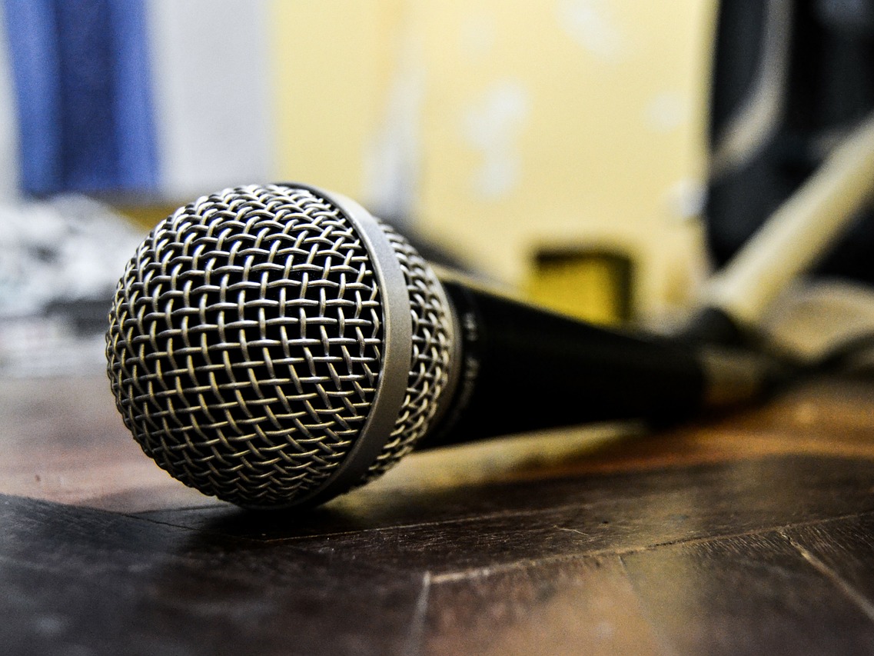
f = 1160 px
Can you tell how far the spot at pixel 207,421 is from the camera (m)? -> That's 0.205 m.
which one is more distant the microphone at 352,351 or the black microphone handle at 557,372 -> The black microphone handle sits farther back.
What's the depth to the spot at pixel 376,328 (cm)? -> Somewhere near 21.3 cm.
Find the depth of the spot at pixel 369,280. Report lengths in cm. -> About 21.5 cm from the camera.
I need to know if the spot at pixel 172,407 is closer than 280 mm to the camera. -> Yes.
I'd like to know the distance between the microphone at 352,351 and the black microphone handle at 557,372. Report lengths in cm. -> Straight line: 8.5 cm.
